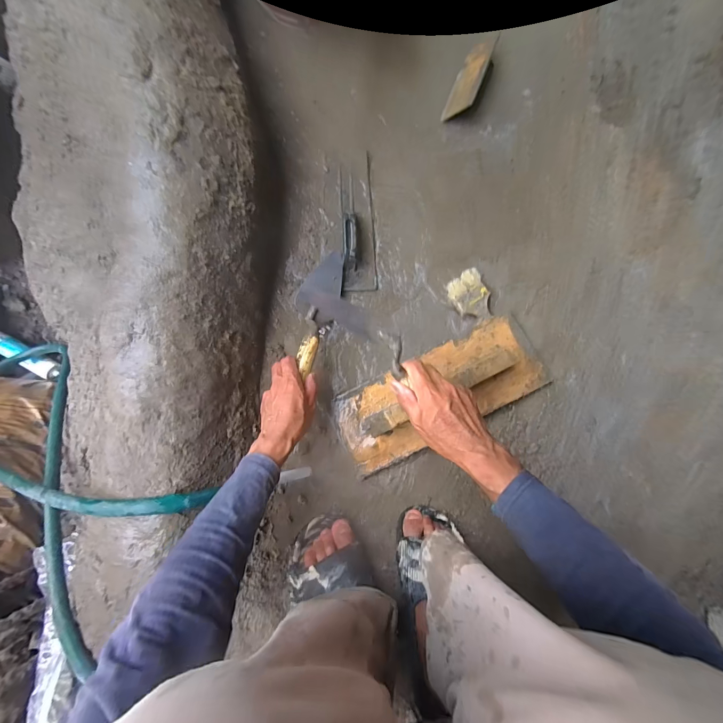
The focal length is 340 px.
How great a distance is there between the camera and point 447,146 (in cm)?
70.5

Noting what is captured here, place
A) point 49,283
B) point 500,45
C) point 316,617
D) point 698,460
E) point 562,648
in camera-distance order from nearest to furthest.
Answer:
point 562,648, point 316,617, point 698,460, point 49,283, point 500,45

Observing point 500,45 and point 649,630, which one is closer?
point 649,630

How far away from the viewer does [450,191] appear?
0.700m

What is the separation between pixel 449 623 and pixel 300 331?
501 mm

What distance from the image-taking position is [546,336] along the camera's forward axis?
0.666 metres

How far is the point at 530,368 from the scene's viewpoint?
63.8cm

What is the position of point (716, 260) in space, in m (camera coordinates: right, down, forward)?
(0.626, -0.178, 0.598)

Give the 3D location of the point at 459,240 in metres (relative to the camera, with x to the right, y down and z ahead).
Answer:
(0.200, -0.248, 0.694)

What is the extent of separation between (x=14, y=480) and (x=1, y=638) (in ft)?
0.911

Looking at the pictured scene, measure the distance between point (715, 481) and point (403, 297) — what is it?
59.4 cm

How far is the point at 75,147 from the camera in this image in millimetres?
518

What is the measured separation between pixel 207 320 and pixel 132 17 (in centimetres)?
39.9

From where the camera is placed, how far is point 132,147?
1.463ft

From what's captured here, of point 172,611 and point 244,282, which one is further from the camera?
point 244,282

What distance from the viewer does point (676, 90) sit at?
60.3 cm

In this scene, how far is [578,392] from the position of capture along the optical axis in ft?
2.071

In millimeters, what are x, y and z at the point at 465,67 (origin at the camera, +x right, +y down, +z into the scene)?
(214, -605, 700)

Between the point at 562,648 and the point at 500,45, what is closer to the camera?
the point at 562,648

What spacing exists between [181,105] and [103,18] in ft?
0.436

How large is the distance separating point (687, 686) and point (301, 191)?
0.755 meters

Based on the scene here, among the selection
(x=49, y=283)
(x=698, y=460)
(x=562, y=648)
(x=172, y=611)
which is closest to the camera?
(x=562, y=648)

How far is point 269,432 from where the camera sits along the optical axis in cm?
49.2
